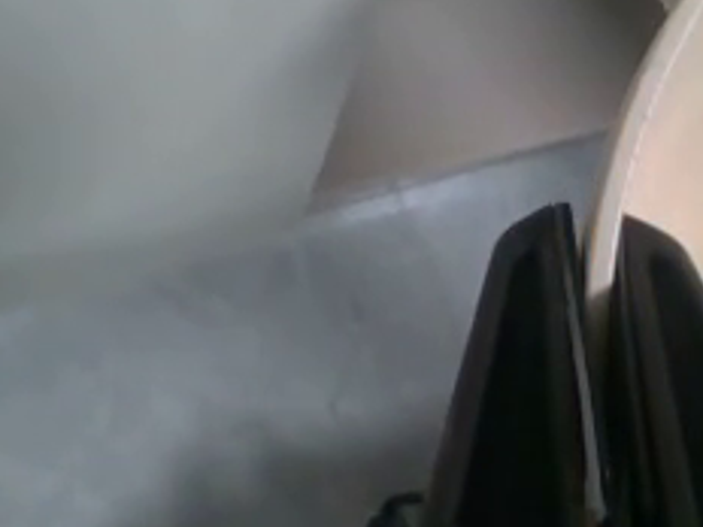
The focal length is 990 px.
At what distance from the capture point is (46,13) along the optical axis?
390mm

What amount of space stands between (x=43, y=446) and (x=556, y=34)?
0.521 metres

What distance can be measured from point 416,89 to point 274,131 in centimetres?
25.9

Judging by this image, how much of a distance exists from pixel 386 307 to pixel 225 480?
193mm

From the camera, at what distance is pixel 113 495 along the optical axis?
75.6 centimetres

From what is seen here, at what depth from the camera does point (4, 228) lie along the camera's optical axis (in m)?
0.574

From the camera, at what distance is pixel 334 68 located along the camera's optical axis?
0.511 meters

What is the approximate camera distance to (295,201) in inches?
27.24

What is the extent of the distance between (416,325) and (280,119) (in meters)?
0.338

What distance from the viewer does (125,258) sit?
0.697m

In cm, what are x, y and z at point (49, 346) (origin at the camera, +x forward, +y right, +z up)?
(77.9, -21.9, -6.3)

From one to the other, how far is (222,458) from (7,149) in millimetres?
362

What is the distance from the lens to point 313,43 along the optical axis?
479mm

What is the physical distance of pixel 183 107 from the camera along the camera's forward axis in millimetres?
503

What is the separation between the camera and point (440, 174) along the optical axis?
2.686ft

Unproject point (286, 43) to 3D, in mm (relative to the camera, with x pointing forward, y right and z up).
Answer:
(471, -28, 101)

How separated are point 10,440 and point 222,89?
0.380m

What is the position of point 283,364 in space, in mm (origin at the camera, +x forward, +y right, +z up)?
(813, -51, -82)
